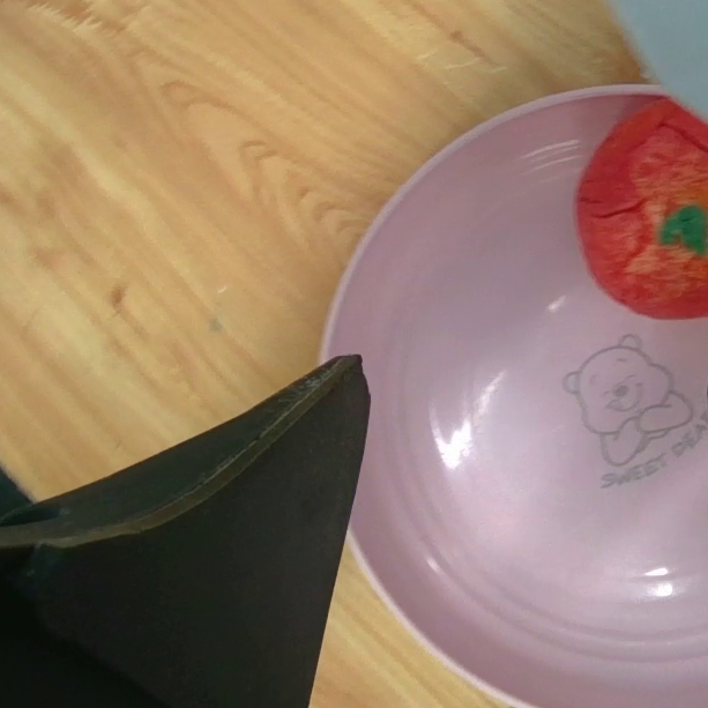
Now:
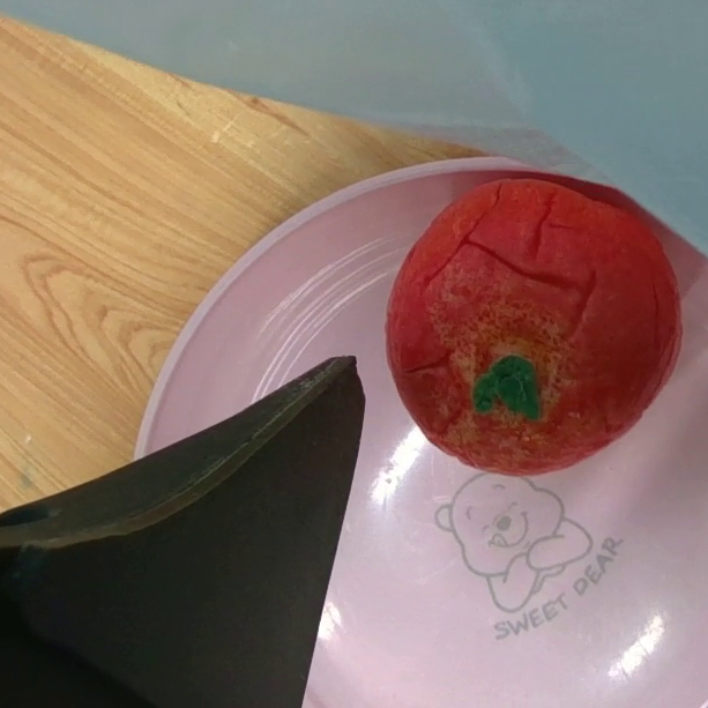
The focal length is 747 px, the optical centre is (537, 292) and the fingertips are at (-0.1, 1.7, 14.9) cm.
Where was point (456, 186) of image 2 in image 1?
[625, 105]
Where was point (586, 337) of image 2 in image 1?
out of view
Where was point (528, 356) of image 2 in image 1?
[703, 208]
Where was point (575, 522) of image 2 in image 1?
[681, 395]
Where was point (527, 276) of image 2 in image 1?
out of view
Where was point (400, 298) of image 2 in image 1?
[601, 163]
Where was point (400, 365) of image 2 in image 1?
[591, 214]
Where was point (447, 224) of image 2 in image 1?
[640, 118]
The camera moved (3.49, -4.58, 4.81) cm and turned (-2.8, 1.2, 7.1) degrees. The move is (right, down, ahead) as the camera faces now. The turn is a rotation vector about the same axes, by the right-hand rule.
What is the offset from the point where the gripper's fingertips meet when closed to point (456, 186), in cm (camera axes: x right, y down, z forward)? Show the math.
In image 1: (625, 105)
Lens distortion: small
Without the rotation = (625, 105) rotated by (2.8, -1.2, -7.1) degrees = (584, 58)
Shift in x = 584 - 456 = 128 px
Pixels from centre = 584 - 537 = 47 px
Depth = (focal length * move right - pixels from centre * move ahead) / shift = (747 * 3.49 - 47 * 4.81) / 128 = (2607.03 - 226.07) / 128 = 2380.96 / 128 = 18.6 cm
Right of the camera = (x - centre x) * depth / focal length = (456 - 537) * 18.6 / 747 = -2.0 cm
Down from the camera = (y - centre y) * depth / focal length = (186 - 292) * 18.6 / 747 = -2.6 cm
Offset = (right, down, depth) - fingertips = (-2.0, -2.6, 18.6) - (-0.1, 1.7, 14.9) = (-1.9, -4.3, 3.7) cm
Between the fingers? no
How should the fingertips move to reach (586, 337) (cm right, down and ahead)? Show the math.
In image 1: out of view, so can't triangulate
Depth ≈ 13.7 cm
Right of the camera = (x - centre x) * depth / focal length = (586 - 537) * 13.7 / 747 = 0.9 cm
Down from the camera = (y - centre y) * depth / focal length = (337 - 292) * 13.7 / 747 = 0.8 cm
Offset = (right, down, depth) - fingertips = (0.9, 0.8, 13.7) - (-0.1, 1.7, 14.9) = (1.0, -0.9, -1.2) cm
Between the fingers? maybe
